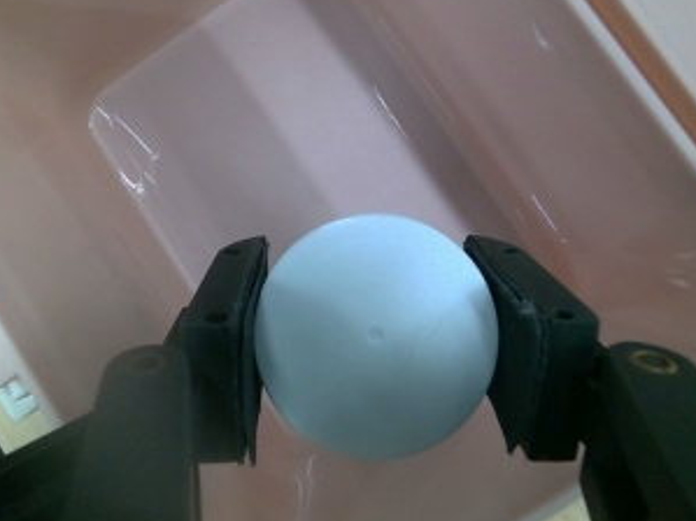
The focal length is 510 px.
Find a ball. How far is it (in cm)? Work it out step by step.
Pixel: (378, 310)
Edges: (377, 215), (377, 457)
Size in the image = 457 - 215 = 242 px
Real size ≈ 4.0 cm
Depth = focal length * real size / size in the image = 510 * 4.0 / 242 = 8.4 cm
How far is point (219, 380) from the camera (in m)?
0.075
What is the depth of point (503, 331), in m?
0.083
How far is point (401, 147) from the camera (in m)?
0.239
